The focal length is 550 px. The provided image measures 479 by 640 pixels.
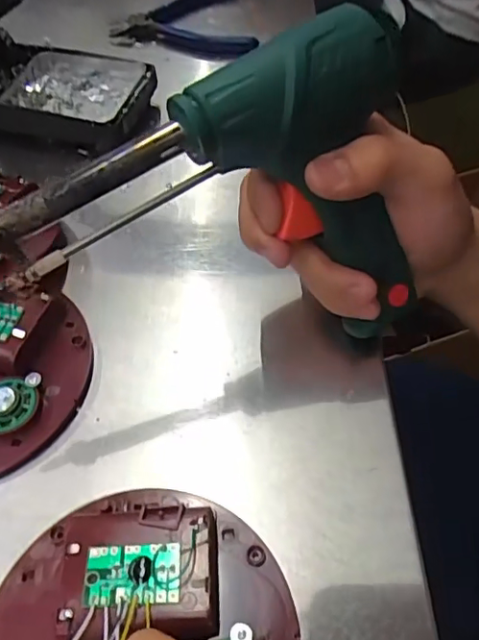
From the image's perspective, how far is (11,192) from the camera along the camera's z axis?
0.328 m

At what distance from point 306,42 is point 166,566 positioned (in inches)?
8.08

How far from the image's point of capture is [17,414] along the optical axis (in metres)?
0.259

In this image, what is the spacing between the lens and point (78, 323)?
0.983ft

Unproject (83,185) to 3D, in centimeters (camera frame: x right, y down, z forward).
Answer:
(-5.6, -4.8, 20.1)

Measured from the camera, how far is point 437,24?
76.1 centimetres

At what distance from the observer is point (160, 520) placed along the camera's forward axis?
21.9 cm

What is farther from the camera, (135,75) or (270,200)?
(135,75)

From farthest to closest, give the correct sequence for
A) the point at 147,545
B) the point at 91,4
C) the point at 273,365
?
1. the point at 91,4
2. the point at 273,365
3. the point at 147,545

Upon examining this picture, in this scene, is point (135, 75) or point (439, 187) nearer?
point (439, 187)

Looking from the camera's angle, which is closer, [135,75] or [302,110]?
[302,110]

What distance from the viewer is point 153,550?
0.210 meters

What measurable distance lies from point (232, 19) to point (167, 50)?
0.097 m

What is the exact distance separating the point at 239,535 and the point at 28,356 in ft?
0.445

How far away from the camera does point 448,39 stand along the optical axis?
30.50 inches

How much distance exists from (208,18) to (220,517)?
459mm

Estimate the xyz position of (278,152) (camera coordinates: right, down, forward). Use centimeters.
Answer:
(1.6, -6.5, 21.9)

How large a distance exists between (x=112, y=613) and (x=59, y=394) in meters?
0.112

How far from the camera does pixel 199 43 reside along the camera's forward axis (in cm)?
47.3

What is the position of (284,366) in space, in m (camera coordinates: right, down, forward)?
(0.031, 0.032, 0.370)

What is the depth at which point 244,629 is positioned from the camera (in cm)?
20.1

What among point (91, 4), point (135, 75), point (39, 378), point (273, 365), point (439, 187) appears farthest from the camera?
point (91, 4)
